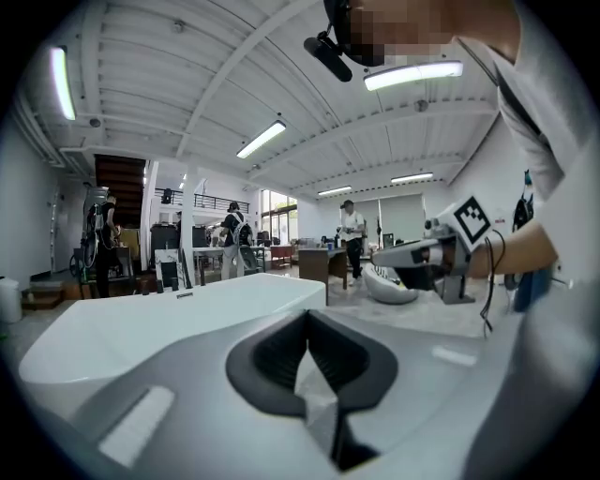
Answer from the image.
**Tell me the distance between the camera and pixel column 316, row 212. Give it in meters. Digits only.**
5.34

**Tell me the distance between the camera and pixel column 415, row 191. Give it in meters. Digits only.**
3.92

**Tell me the distance between the camera and pixel column 381, row 312. Give it in meters. Digits only.**
1.36

